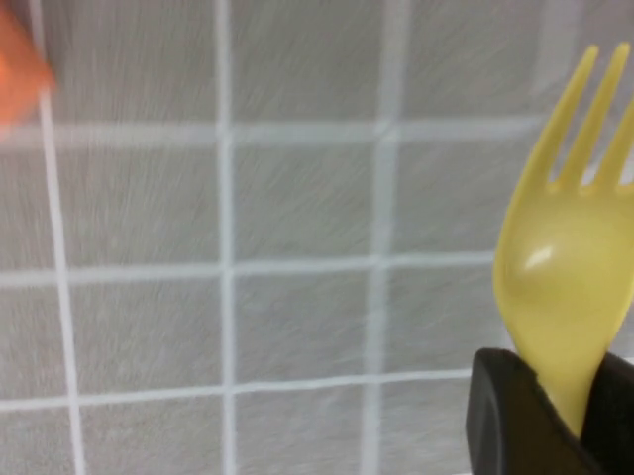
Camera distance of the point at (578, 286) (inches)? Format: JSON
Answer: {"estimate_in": 4.3}
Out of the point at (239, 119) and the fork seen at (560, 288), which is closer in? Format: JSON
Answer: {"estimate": "fork seen at (560, 288)"}
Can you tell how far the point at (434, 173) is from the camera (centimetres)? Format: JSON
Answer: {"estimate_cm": 22.6}
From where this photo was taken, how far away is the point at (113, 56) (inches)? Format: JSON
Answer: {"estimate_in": 7.9}
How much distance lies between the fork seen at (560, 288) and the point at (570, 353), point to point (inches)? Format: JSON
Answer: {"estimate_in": 0.5}
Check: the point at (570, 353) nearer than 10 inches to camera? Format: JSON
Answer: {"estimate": true}
